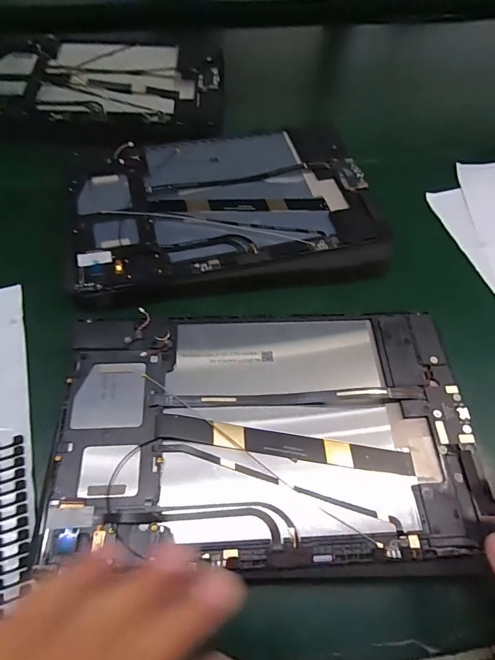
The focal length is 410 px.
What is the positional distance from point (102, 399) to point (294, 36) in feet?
3.05

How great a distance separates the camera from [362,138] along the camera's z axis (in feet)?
3.29

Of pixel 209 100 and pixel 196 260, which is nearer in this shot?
pixel 196 260

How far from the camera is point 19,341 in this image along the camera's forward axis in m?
0.29

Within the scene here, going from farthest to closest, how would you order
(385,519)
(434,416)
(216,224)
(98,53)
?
(98,53) → (216,224) → (434,416) → (385,519)

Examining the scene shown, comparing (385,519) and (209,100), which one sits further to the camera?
(209,100)

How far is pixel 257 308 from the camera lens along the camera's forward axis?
311 mm

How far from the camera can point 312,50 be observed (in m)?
0.91

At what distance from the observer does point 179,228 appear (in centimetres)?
31.7

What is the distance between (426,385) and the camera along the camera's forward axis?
25.7cm

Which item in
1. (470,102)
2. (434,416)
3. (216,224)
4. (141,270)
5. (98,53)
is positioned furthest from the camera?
(470,102)

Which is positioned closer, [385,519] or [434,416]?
[385,519]

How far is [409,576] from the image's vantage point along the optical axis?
20.9cm

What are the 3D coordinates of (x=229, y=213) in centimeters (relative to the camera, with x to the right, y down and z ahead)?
(-1.4, -9.2, 32.9)

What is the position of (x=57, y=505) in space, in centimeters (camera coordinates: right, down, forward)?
(-10.0, 9.3, 21.1)

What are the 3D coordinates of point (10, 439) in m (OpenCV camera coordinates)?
(-0.148, 0.068, 0.251)

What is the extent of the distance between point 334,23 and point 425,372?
0.92 meters

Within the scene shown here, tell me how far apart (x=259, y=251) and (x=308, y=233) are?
0.04 meters

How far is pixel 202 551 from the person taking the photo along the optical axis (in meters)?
0.20

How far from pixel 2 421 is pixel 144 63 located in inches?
15.83

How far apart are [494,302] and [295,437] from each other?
0.674 ft

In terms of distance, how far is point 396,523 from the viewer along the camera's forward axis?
217 millimetres

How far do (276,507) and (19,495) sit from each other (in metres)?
0.15
